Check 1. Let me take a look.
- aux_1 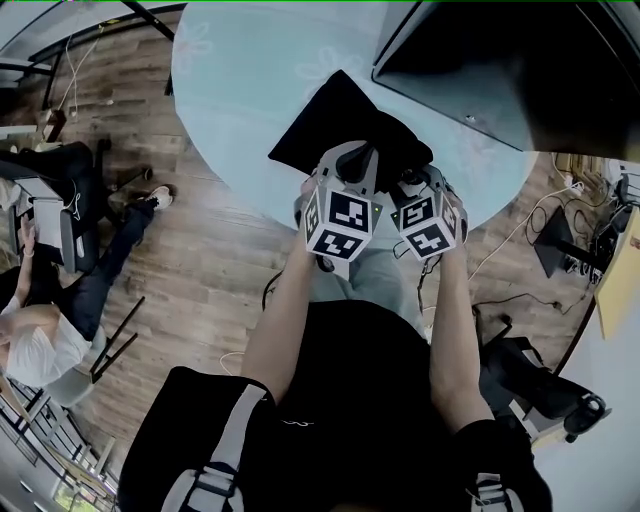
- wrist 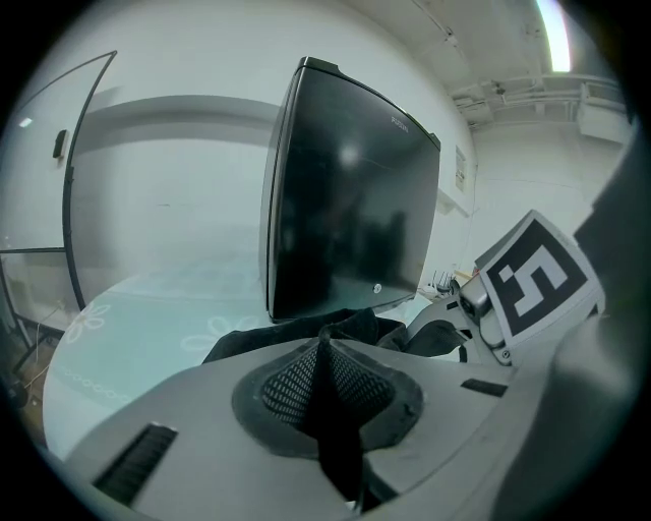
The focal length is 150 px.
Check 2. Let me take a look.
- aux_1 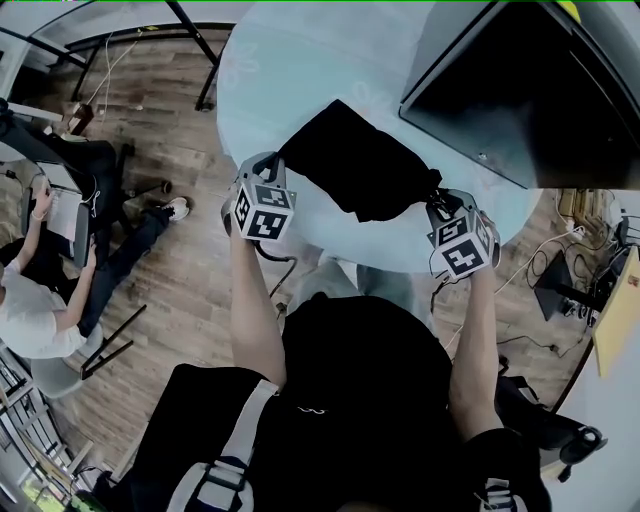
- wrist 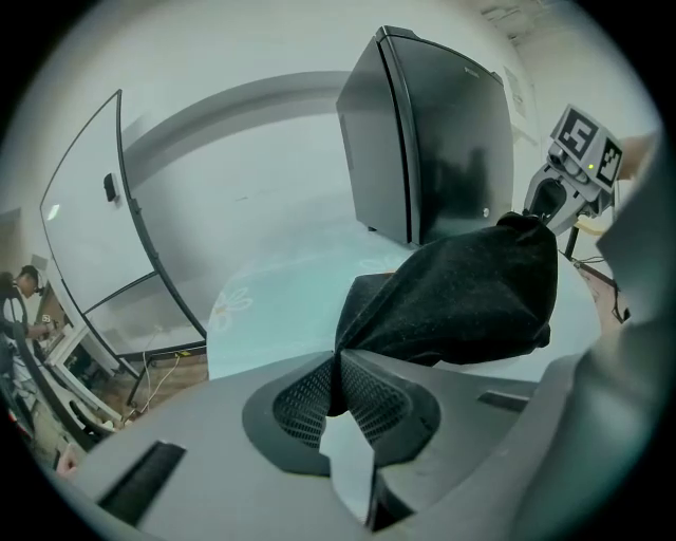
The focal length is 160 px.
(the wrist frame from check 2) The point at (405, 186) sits 279 mm from the camera.
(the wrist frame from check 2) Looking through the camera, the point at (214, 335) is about 223 mm away.
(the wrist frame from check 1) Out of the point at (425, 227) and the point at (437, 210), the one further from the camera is the point at (437, 210).
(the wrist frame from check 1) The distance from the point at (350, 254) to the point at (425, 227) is 239 mm.
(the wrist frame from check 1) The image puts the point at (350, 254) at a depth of 260 mm.
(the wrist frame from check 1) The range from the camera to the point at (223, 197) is 632 mm.
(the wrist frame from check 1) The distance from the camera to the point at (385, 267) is 307 mm.
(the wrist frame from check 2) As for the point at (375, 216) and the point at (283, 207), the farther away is the point at (283, 207).
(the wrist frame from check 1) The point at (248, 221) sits 715 mm from the camera.
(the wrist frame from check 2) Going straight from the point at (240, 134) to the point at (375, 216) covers 765 mm.
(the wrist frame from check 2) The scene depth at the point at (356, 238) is 507 mm.
